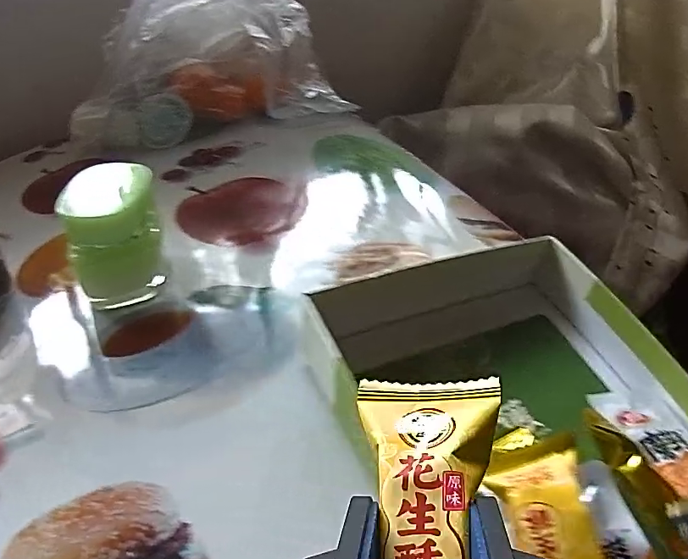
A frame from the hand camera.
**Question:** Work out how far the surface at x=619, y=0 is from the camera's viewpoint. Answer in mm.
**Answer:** 459 millimeters.

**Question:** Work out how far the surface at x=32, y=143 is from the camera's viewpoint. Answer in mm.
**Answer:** 447 millimeters.

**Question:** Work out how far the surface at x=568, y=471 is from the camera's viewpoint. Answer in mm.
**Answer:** 147 millimeters.

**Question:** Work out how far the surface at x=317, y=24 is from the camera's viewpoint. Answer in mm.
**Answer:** 558 millimeters.

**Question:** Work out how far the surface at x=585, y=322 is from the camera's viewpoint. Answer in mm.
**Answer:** 259 millimeters.

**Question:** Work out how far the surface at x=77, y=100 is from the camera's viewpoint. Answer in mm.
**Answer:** 457 millimeters.

